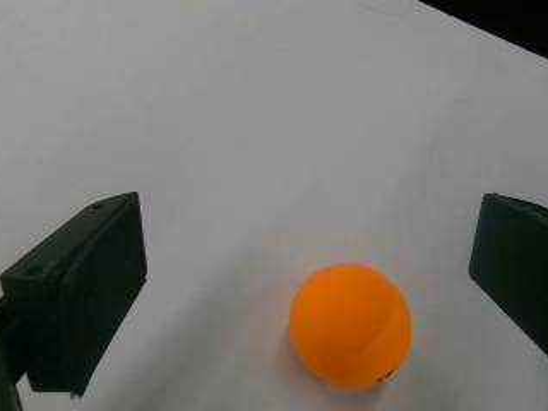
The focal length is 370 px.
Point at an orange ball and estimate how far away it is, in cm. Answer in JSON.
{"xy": [350, 327], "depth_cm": 10.9}
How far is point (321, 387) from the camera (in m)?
0.131
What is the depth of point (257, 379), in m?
0.130
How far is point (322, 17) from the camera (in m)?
0.268
